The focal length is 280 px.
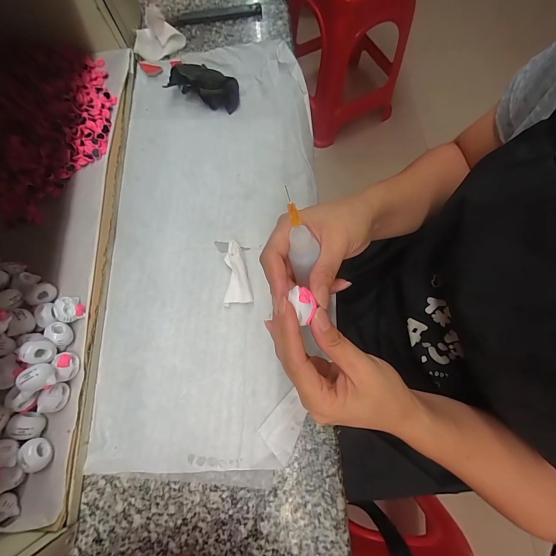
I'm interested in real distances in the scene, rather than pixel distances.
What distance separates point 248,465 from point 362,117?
1.419 m

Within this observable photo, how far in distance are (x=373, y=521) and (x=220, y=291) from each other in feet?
1.820

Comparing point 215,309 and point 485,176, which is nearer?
point 485,176

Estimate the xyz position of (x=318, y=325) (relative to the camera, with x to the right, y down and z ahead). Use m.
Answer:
(0.027, 0.031, 0.184)

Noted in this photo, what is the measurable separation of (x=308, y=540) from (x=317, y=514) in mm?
21

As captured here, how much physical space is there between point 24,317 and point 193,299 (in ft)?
0.487

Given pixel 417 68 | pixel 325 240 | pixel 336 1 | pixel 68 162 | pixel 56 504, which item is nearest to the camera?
pixel 325 240

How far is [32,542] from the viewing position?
0.707 ft

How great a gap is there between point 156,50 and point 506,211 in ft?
1.564

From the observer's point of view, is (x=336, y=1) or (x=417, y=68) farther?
(x=417, y=68)

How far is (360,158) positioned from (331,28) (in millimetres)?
662

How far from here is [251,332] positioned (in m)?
0.286

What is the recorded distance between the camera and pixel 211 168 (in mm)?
347

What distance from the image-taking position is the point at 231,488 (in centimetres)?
25.2

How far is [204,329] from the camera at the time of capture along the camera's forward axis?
28.8 centimetres

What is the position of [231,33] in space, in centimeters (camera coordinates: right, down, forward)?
(-6.8, -35.8, 40.9)

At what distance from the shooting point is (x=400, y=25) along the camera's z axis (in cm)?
103.6

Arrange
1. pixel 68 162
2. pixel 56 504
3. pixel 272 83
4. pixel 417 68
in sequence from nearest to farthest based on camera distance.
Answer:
pixel 56 504, pixel 68 162, pixel 272 83, pixel 417 68

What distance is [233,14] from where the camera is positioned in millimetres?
414

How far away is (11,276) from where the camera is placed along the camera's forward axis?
280 millimetres

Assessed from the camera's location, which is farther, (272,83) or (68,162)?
(272,83)

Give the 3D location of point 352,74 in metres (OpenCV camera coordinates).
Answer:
(0.298, -0.812, 1.119)

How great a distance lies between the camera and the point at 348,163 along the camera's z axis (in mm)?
1445
